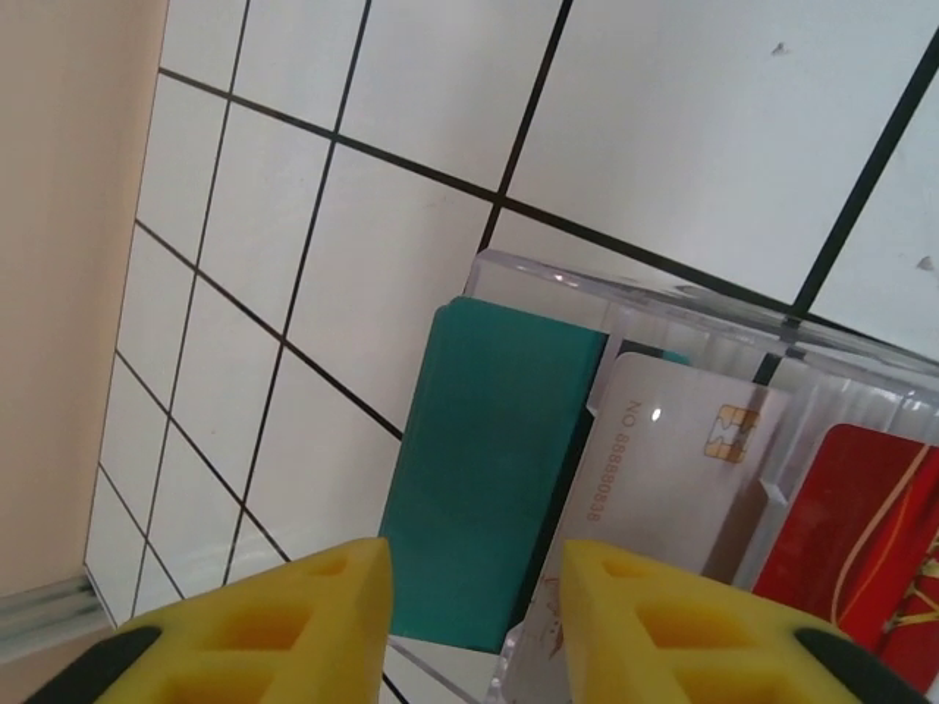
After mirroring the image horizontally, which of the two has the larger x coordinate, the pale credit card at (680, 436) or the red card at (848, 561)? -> the pale credit card
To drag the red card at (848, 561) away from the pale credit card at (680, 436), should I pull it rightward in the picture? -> yes
